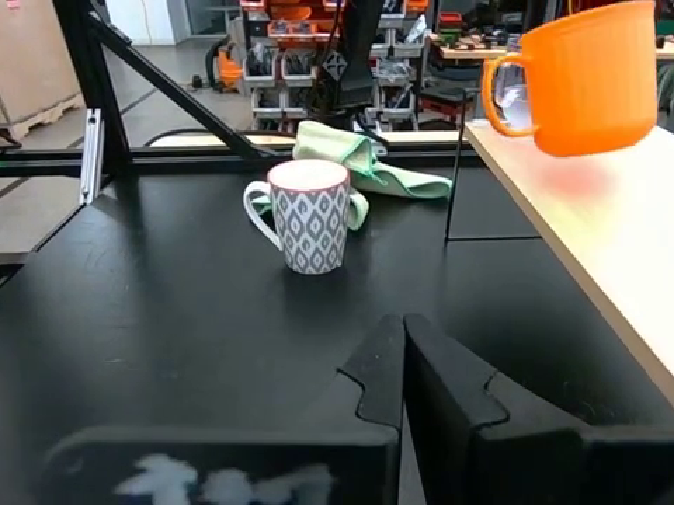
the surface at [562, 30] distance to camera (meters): 0.292
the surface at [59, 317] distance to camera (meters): 0.449
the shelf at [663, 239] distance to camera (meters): 0.272
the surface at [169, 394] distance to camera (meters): 0.364
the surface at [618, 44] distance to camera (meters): 0.287
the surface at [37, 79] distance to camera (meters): 3.785
